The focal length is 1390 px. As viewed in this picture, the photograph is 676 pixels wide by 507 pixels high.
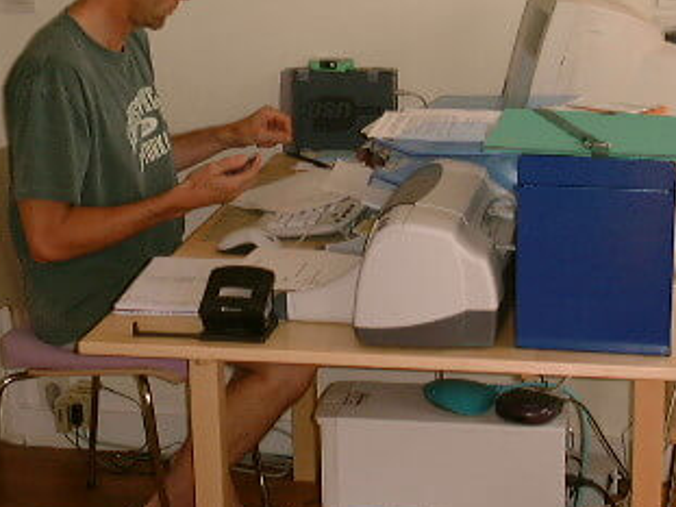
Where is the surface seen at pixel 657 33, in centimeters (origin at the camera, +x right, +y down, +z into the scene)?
(63, -43, 273)

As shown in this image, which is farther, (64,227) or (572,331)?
(64,227)

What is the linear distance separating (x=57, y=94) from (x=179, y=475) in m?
0.84

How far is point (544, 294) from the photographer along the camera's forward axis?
2133mm

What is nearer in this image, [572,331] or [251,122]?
[572,331]

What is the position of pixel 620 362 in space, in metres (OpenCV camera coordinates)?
(0.43, 0.16, 2.11)

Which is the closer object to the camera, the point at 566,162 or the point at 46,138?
the point at 566,162

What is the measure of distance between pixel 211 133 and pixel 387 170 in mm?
648

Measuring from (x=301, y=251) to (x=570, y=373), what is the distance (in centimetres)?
59

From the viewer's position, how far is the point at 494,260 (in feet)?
7.14

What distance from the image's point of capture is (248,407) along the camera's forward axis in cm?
289

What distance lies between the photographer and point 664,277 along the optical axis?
209 cm

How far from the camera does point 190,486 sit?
9.52 feet

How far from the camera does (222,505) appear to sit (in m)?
2.36

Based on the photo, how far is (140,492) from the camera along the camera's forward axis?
11.2 feet

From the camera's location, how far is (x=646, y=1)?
10.2 feet

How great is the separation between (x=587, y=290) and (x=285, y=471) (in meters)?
1.55

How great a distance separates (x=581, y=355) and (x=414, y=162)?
0.56 meters

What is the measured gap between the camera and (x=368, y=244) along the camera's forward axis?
2.15 m

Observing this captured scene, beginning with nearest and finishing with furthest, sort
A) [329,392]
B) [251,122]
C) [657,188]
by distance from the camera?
[657,188], [329,392], [251,122]

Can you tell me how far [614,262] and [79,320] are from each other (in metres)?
1.19

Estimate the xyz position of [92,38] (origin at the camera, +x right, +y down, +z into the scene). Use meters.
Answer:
(-0.49, -0.43, 2.77)

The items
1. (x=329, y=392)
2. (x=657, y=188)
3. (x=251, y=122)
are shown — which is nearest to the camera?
(x=657, y=188)
